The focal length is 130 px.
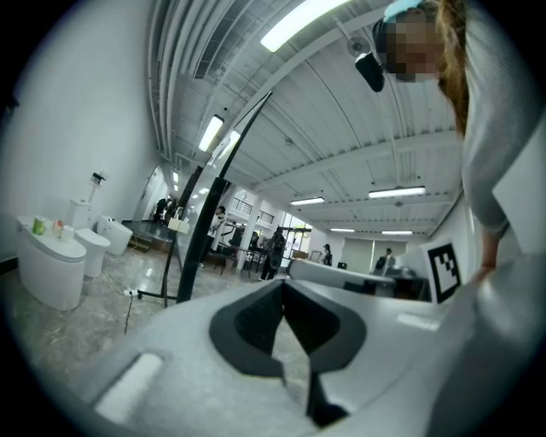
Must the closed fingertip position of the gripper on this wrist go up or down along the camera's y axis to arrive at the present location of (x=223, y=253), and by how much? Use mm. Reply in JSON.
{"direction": "down", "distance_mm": 1044}

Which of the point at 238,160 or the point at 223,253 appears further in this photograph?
the point at 223,253

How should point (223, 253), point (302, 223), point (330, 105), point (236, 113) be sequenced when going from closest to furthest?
1. point (330, 105)
2. point (236, 113)
3. point (223, 253)
4. point (302, 223)

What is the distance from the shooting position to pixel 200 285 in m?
1.805

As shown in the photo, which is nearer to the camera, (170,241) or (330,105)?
(330,105)

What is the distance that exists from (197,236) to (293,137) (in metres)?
2.180

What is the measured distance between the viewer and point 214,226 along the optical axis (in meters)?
3.025

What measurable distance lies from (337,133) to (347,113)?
1.193 ft

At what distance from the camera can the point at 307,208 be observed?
4.319 m

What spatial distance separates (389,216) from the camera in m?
3.388

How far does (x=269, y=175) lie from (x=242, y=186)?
3.510 ft

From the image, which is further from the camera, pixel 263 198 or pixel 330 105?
pixel 263 198

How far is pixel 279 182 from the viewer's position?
3.246 meters

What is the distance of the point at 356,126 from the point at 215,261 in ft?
14.009

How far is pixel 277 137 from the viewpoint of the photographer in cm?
205.7

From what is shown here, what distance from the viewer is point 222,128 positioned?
6.719 ft

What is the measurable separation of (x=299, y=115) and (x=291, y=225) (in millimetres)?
3378

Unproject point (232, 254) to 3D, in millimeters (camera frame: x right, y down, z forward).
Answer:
(-1331, 1154, 3642)

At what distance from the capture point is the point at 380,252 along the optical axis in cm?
388.2

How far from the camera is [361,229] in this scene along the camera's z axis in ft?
13.715

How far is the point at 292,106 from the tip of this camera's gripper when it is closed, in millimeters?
2026

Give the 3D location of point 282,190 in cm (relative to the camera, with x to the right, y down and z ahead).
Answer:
(18.3, -80.5, 398.9)

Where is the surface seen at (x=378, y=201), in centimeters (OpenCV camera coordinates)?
(267.9, -40.4, 287.6)

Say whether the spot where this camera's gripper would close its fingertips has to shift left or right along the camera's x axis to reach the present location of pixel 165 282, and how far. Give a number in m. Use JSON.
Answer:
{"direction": "left", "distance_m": 1.206}

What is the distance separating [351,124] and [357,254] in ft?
14.751

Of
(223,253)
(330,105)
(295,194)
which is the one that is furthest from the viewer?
(295,194)

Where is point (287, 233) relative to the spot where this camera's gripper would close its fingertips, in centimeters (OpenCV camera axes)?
(36.8, 53.7, 425.5)
